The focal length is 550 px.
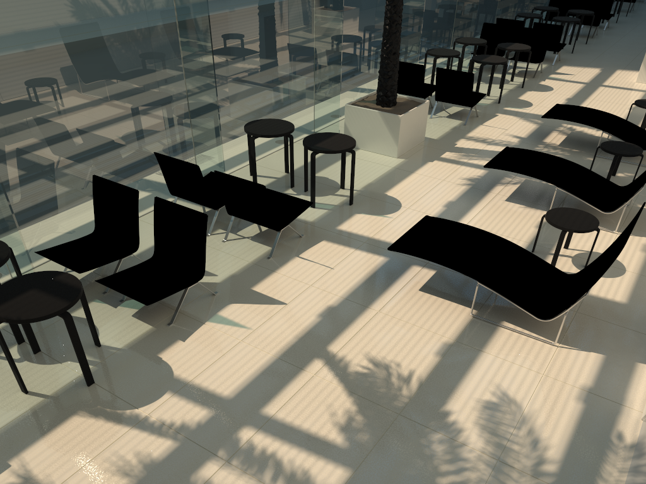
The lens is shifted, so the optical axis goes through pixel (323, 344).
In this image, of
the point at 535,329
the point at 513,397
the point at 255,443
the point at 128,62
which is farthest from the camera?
the point at 128,62

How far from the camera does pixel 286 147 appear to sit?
7907 millimetres

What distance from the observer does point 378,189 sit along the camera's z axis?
7754mm

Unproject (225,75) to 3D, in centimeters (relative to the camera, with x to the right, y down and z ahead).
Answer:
(-130, -359, 732)

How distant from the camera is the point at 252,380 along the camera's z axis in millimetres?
4678

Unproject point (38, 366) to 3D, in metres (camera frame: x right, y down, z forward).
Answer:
(-2.48, 0.19, 4.78)

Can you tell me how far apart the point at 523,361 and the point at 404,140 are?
5.05 metres

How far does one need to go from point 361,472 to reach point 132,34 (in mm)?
5298

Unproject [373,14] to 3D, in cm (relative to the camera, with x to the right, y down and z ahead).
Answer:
(90, -584, 974)

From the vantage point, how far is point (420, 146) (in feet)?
29.9

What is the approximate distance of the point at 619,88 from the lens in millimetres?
12057

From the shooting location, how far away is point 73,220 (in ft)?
20.3

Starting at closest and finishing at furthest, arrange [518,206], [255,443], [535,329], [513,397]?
1. [255,443]
2. [513,397]
3. [535,329]
4. [518,206]

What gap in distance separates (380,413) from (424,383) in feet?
1.75

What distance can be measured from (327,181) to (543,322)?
3.93m

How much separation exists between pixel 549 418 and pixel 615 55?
1447 centimetres

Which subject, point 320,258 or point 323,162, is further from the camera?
point 323,162

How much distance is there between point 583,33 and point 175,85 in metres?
15.5

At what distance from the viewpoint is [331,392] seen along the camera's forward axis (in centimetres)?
458

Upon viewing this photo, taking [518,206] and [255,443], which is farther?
[518,206]

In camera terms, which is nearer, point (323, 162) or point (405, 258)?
point (405, 258)

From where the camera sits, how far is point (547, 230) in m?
6.87

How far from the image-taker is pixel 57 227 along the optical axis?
607 cm
